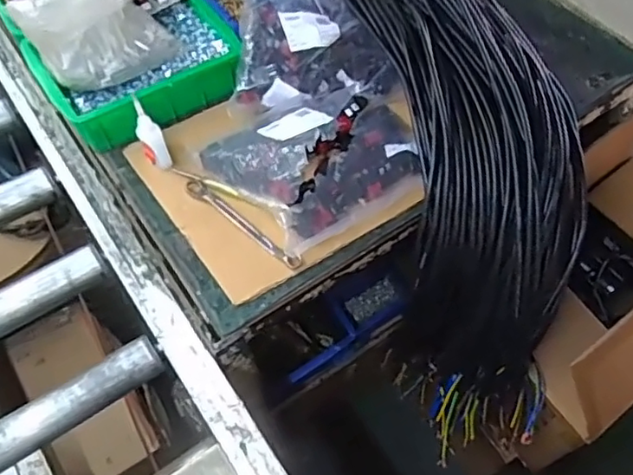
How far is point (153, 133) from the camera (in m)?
0.720
